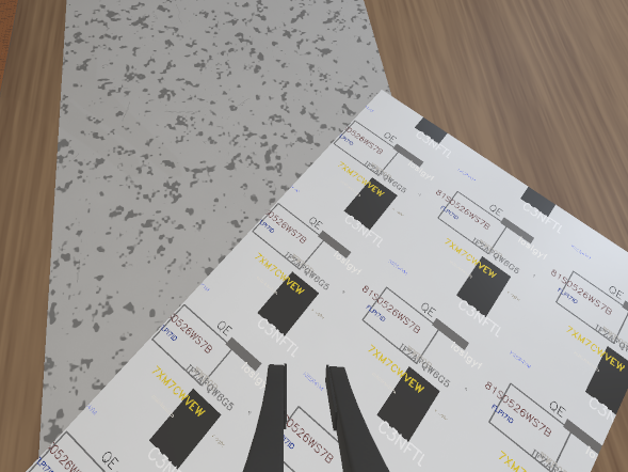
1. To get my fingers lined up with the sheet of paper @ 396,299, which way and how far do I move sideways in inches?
right: 2.1
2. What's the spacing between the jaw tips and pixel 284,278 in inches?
3.7
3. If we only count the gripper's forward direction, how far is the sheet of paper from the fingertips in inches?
3.6
